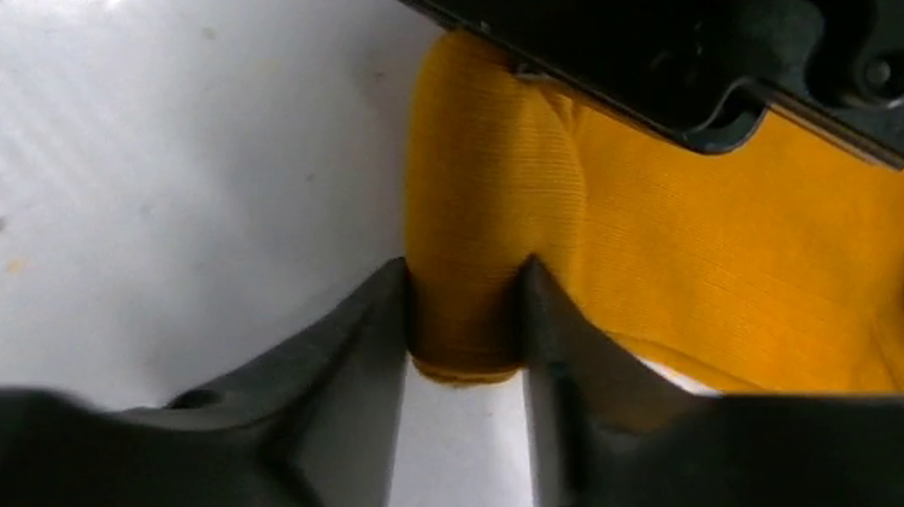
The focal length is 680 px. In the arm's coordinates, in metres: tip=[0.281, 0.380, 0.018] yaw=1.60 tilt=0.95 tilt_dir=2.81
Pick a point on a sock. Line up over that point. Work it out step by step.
Sock: at (734, 266)
Going straight down, the gripper lands at: (464, 277)
Gap right in the picture ≈ 0.082 m
Gap up in the picture ≈ -0.002 m
Picture right, in the arm's axes = (cos(yaw), sin(yaw)) = (cos(1.60), sin(1.60)) = (-0.029, 1.000)
Picture up, in the arm's axes = (-sin(yaw), cos(yaw)) = (-1.000, -0.029)
Move = gap right × picture right + gap up × picture up = 0.082 × (-0.029, 1.000) + (-0.002) × (-1.000, -0.029) = (0.000, 0.082) m
Goal = tip + move = (0.281, 0.380) + (0.000, 0.082) = (0.281, 0.462) m
Distance to move = √(0.000² + 0.082²) = 0.082 m
Lined up before moving (within 0.02 m)? 0.082 ≥ 0.02, so no
